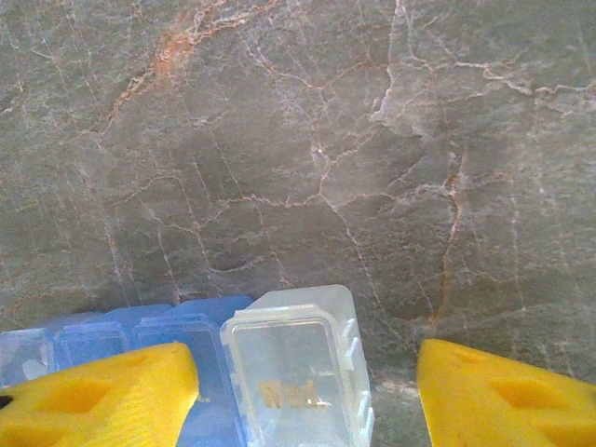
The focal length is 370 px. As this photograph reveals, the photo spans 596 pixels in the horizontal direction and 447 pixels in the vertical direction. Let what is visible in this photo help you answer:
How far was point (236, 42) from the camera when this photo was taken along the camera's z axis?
0.097 meters

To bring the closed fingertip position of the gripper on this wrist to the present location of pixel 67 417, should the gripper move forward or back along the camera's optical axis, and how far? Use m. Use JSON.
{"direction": "back", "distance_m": 0.036}

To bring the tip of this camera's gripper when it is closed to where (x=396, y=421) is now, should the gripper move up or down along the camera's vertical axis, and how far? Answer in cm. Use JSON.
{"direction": "down", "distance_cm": 2.0}

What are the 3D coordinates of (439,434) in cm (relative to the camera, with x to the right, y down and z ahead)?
(3.1, 4.8, 8.1)

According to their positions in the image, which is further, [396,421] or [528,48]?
[396,421]

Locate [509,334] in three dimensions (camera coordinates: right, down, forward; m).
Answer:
(0.050, 0.027, 0.086)

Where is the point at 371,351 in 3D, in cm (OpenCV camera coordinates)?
(1.9, 3.5, 9.8)

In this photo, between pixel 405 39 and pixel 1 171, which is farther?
pixel 1 171

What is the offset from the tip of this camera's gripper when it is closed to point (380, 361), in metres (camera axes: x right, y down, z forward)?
(0.021, 0.003, 0.004)

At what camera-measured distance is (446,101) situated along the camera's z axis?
0.083 metres

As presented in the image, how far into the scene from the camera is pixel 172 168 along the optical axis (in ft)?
0.360

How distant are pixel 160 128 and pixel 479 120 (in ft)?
0.285

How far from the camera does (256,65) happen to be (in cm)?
9.6

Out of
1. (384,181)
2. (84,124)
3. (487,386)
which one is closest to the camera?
(487,386)

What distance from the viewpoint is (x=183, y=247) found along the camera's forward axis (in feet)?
0.370

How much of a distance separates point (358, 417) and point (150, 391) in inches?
1.76

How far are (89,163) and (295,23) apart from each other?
81 mm

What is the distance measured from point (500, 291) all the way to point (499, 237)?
0.50 inches

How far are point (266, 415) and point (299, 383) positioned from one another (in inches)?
0.51

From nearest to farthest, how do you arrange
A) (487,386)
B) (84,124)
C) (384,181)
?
(487,386)
(384,181)
(84,124)

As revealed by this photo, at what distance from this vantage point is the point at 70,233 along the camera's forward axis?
128 mm

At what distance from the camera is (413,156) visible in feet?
0.286

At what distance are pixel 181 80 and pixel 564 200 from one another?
10.2cm

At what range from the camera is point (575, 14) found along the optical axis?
0.239 ft

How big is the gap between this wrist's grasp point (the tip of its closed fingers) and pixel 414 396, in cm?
3.2

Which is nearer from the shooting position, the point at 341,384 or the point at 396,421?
the point at 341,384

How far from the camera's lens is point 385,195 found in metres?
0.091
